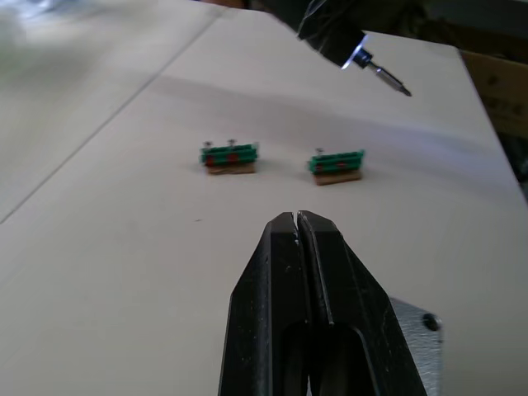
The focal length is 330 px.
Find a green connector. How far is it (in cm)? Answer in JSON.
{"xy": [345, 161], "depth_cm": 27.3}
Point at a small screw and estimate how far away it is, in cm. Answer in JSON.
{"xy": [431, 321], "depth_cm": 13.4}
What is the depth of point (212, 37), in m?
0.47
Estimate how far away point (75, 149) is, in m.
0.28
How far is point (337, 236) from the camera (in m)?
0.07
